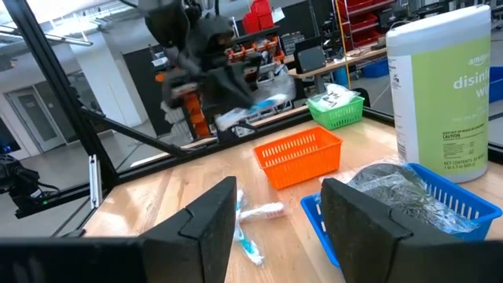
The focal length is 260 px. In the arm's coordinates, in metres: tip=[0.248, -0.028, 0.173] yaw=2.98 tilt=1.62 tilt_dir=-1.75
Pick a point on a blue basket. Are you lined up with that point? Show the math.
Blue basket: pixel (477, 209)
Going straight down, the gripper lands: below the image
Gap right in the image ≈ 0.163 m
Gap up in the image ≈ 0.104 m
Image right, in the arm's axes = (cos(yaw), sin(yaw)) = (cos(2.98), sin(2.98)) = (-0.987, 0.161)
Image up, in the arm's axes = (-sin(yaw), cos(yaw)) = (-0.161, -0.987)
Move = gap right × image right + gap up × image up = 0.163 × (-0.987, 0.161) + 0.104 × (-0.161, -0.987) = (-0.178, -0.076) m
Goal = tip + move = (0.248, -0.028) + (-0.178, -0.076) = (0.070, -0.104) m
Length of the move = √((-0.178)² + (-0.076)²) = 0.194 m
Lined up (within 0.02 m)? 0.194 ≥ 0.02, so no
